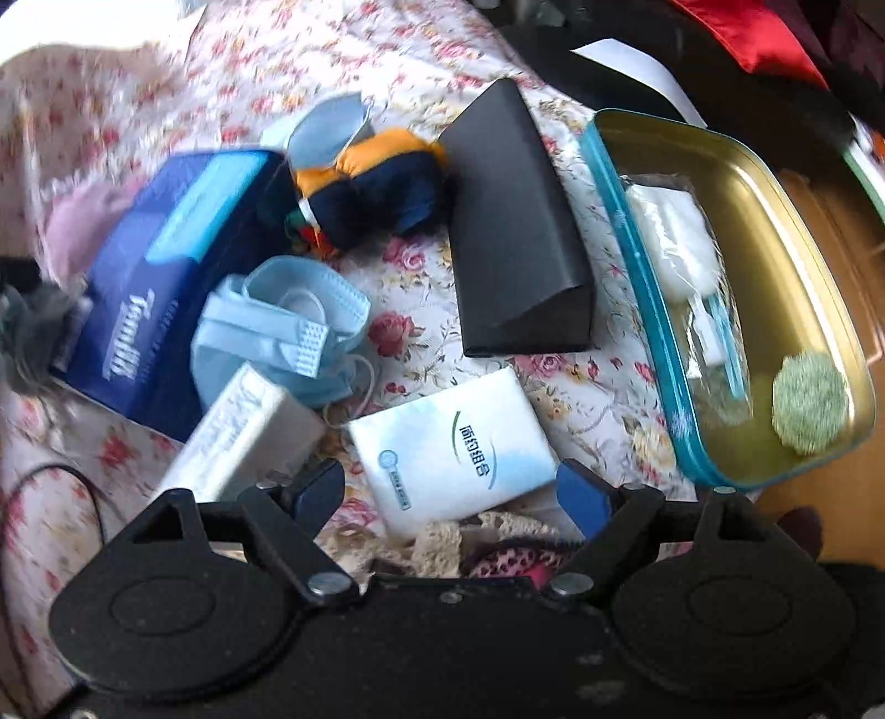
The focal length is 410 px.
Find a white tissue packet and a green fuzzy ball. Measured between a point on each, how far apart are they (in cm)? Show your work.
White tissue packet: at (456, 453), depth: about 14.5 cm
Green fuzzy ball: at (803, 410), depth: about 16.7 cm
Difference across the image: about 19.5 cm
Depth difference = 16.7 - 14.5 = 2.2 cm
Straight-line distance = sqrt(difference across the image^2 + depth difference^2) = sqrt(19.5^2 + 2.2^2) = 19.6 cm
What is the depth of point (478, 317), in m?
0.18
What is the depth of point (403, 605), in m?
0.06
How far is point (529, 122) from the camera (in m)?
0.18
